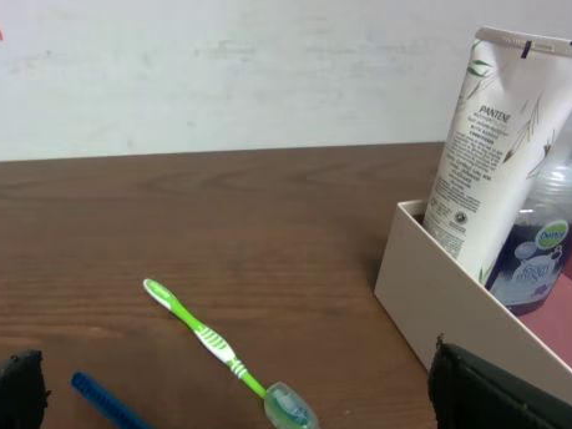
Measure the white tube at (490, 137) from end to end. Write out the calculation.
Actual size ≈ 12.3 cm
Endpoints: (437, 240), (543, 38)
Apparent size = √((543 − 437)² + (240 − 38)²) = 228 px
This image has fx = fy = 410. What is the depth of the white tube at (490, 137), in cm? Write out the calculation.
Distance from the camera = focal length × actual size / apparent size = 410 × 12.3 / 228 = 22.1 cm
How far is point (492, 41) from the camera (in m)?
0.226
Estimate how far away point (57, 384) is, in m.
0.277
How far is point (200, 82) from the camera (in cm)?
55.2
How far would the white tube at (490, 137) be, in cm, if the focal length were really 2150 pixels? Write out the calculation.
Distance from the camera = focal length × actual size / apparent size = 2150 × 12.3 / 228 = 116.0 cm
